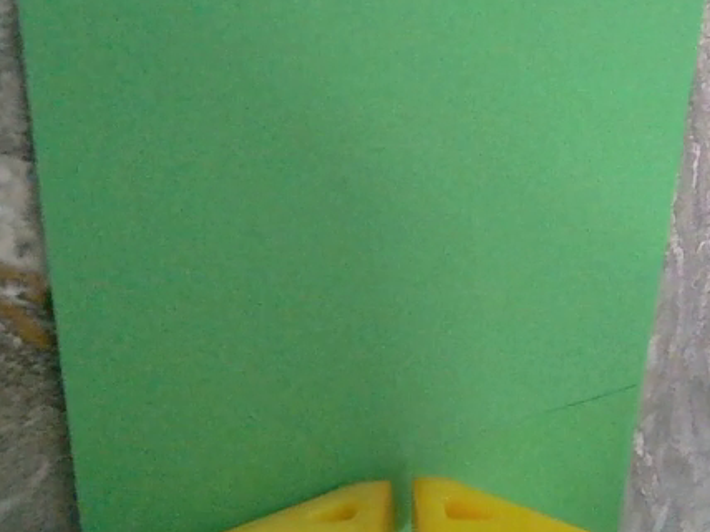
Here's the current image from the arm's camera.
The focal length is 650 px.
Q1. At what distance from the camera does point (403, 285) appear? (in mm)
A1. 89 mm

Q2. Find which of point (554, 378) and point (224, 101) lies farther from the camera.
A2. point (554, 378)

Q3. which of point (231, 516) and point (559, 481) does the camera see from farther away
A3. point (559, 481)

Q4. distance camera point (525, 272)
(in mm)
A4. 103 mm

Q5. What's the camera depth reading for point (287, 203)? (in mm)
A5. 75 mm

